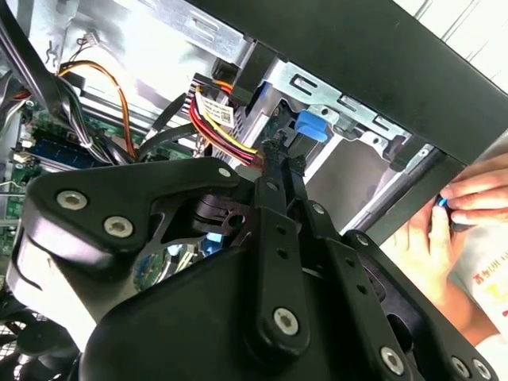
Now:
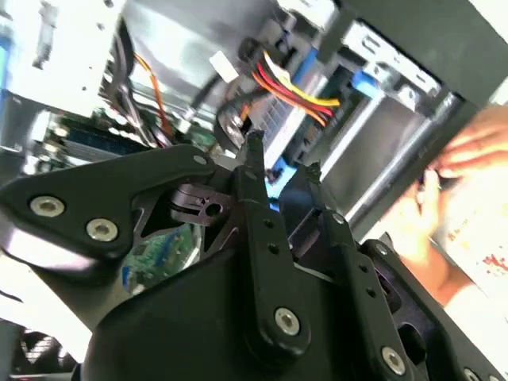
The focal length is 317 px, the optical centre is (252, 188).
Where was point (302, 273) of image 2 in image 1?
on the gripper
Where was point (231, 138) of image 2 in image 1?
hidden
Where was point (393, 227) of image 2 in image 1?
[401, 261]
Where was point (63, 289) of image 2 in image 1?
on the gripper
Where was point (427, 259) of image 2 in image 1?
[443, 299]
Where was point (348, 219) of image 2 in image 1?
hidden
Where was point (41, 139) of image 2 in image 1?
[15, 148]
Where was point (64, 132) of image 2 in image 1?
[30, 144]
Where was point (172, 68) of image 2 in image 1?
[147, 82]
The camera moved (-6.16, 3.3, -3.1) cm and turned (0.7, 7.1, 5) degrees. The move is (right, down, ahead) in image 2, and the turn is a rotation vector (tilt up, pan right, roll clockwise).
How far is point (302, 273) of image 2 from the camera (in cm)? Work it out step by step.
In image 1: it moves with the camera, so can't triangulate
Estimated depth ≈ 8.8 cm
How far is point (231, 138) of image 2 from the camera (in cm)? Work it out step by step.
In image 1: hidden, so can't triangulate
Estimated depth ≈ 18.2 cm
